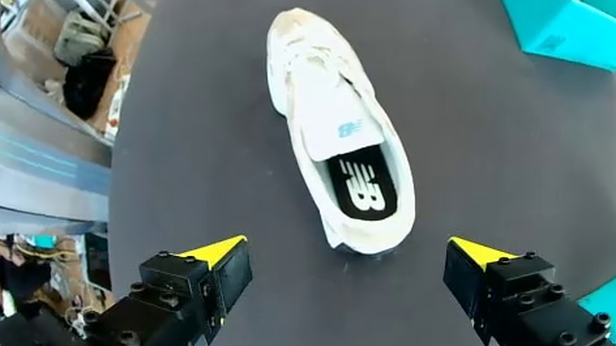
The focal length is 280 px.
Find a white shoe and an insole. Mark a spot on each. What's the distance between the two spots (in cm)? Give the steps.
White shoe: pixel (358, 203), depth ≈ 25.9 cm
Insole: pixel (360, 176), depth ≈ 26.6 cm
Gap across the image ≈ 2.5 cm
Depth gap = 26.6 − 25.9 = 0.7 cm
Straight-line distance = √(gap across the image² + depth gap²) = √(2.5² + 0.7²) = 2.6 cm
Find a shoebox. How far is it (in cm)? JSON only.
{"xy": [555, 24], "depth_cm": 28.2}
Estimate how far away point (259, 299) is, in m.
0.265
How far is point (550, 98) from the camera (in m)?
0.345
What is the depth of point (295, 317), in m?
0.261
